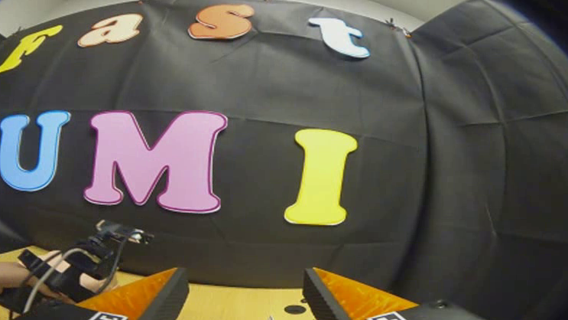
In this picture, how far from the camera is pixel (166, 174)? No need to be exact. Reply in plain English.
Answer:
About 53 centimeters from the camera.
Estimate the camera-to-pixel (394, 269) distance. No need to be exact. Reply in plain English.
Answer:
Estimated at 65 centimeters.
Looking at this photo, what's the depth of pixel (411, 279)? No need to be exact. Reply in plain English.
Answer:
About 61 centimeters.
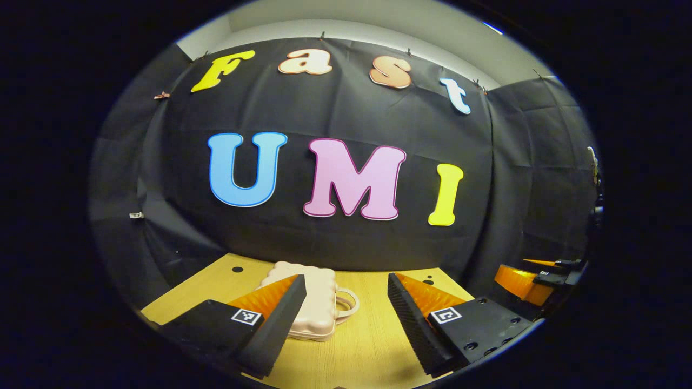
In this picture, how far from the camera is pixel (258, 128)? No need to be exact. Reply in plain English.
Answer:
About 55 centimeters from the camera.
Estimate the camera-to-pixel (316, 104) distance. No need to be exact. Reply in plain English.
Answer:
Estimated at 56 centimeters.
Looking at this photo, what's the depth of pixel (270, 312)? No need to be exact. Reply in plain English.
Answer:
About 7 centimeters.
